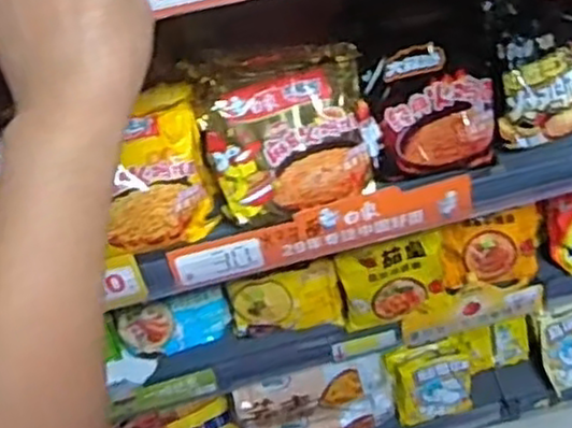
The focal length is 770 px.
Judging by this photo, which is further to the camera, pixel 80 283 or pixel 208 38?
pixel 208 38

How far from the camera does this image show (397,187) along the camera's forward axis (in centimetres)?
73.9

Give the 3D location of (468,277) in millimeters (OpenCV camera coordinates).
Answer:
(245, 86, 1028)

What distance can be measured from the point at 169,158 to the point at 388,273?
1.302 ft

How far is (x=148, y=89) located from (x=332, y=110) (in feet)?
0.534

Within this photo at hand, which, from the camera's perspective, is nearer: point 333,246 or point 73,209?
point 73,209

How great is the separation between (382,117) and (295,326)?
39.8 cm

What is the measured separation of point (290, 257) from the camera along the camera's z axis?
2.484ft

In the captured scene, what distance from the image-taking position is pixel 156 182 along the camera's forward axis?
677 mm

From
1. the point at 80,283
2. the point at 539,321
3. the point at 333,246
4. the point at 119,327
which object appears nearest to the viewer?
the point at 80,283

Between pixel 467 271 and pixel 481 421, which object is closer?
pixel 467 271

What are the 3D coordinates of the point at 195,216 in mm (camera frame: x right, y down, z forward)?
(-84, 2, 717)

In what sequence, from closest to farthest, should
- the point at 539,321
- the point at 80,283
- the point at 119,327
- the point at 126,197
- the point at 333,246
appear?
the point at 80,283 < the point at 126,197 < the point at 333,246 < the point at 119,327 < the point at 539,321

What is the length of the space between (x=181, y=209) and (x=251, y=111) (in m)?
0.110

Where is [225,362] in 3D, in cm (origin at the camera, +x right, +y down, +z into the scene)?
(-8.1, 19.9, 104.6)

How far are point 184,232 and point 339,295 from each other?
0.360m

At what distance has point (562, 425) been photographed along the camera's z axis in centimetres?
156.1

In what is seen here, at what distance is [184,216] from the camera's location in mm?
709

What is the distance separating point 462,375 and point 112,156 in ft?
3.610

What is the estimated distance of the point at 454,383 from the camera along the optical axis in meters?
1.335

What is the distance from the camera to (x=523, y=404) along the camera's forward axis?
4.610 feet

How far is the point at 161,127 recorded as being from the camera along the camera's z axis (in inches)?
26.60

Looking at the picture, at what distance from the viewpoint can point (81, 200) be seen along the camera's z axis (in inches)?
13.54
